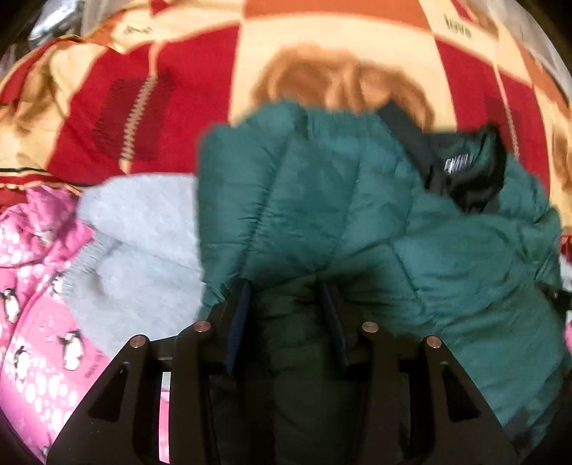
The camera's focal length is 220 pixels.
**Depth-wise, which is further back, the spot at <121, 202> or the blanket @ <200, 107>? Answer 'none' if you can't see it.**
The blanket @ <200, 107>.

